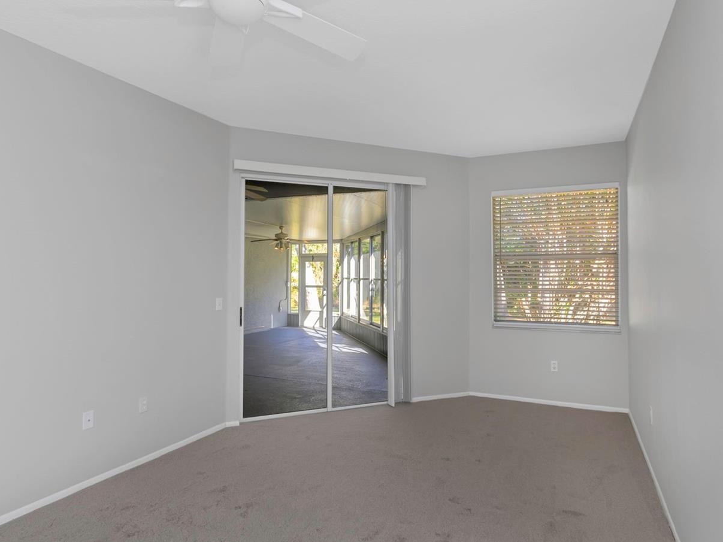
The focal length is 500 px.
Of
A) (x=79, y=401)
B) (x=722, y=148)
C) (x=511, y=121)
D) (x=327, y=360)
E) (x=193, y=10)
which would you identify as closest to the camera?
(x=722, y=148)

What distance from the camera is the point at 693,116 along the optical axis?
6.36 feet

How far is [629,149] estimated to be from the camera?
4.29 m

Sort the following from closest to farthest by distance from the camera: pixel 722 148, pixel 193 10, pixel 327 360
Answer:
pixel 722 148 → pixel 193 10 → pixel 327 360

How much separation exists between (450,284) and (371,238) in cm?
97

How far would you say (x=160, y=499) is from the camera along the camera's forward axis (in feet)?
9.93

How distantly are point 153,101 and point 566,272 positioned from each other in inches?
155

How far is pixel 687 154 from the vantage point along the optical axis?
80.7 inches

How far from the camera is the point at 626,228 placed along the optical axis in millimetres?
4538

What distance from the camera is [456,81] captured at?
3.23 meters

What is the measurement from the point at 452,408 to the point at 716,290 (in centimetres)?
337

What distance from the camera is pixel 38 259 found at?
2.98 meters

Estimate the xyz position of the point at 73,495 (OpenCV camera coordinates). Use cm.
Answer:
(-170, 133, 314)

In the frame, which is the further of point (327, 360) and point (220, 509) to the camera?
point (327, 360)

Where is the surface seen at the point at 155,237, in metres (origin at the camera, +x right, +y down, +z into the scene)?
(-1.49, -0.25, 3.74)

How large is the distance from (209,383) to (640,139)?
152 inches

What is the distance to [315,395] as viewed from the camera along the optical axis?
4825 mm

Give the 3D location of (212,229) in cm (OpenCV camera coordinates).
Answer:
(-123, -35, 427)

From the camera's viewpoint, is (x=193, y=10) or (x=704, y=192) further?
(x=193, y=10)

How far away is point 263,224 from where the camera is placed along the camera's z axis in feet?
15.2

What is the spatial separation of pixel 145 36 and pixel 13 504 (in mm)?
2633

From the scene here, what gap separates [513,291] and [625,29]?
3031 millimetres

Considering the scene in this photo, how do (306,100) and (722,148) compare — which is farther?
(306,100)
